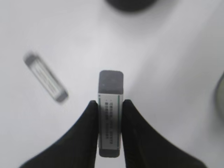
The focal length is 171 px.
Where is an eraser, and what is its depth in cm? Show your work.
Location: (110, 104)
Endpoints: (98, 114), (121, 114)
Size in pixels = 121 - 98 = 23 px
Real size ~ 1.4 cm
Depth = focal length * real size / size in pixels = 171 * 1.4 / 23 = 10.4 cm
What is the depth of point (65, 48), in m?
0.20
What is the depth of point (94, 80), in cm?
20.3
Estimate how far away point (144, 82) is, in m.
0.20
